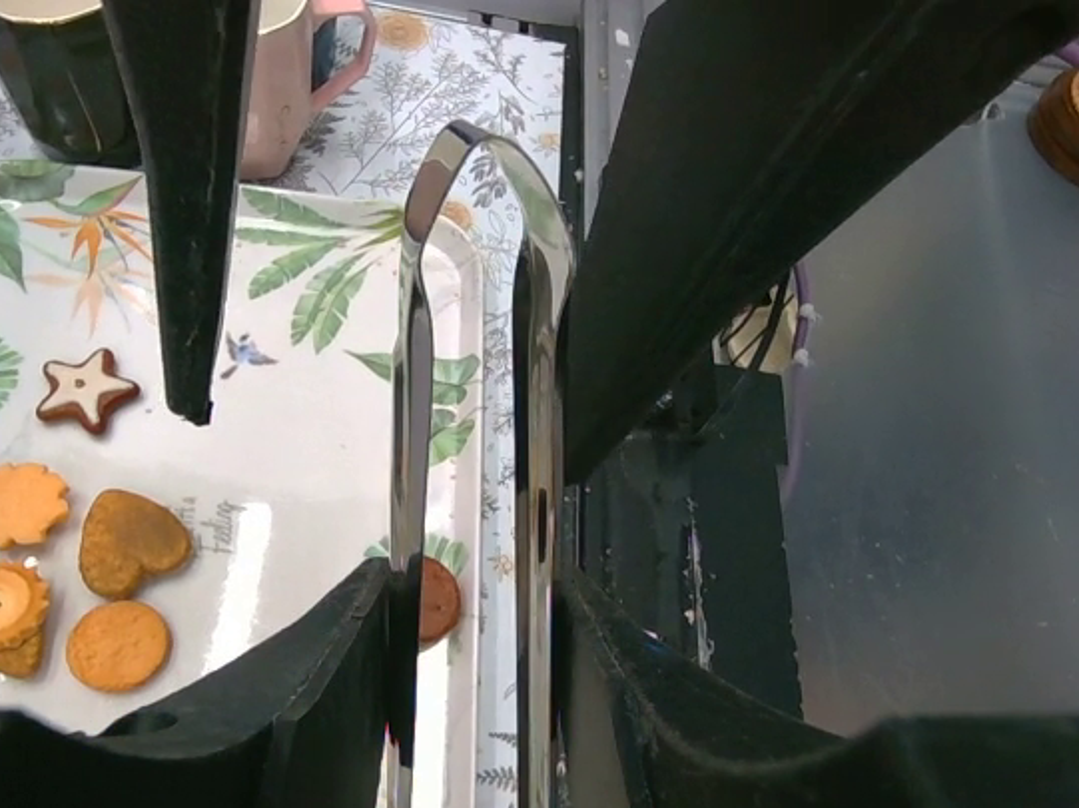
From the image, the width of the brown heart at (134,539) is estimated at 5 centimeters.
